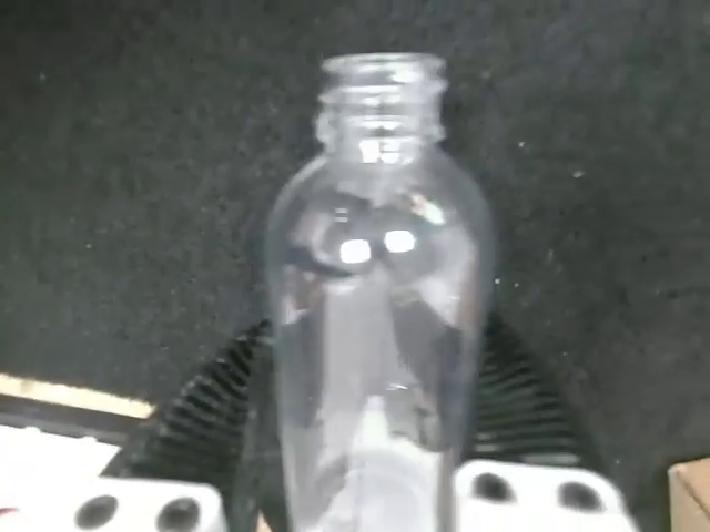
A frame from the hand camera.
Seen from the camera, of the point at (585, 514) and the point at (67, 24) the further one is the point at (67, 24).
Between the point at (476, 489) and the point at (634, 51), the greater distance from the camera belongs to the point at (634, 51).
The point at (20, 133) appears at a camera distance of 108 mm.
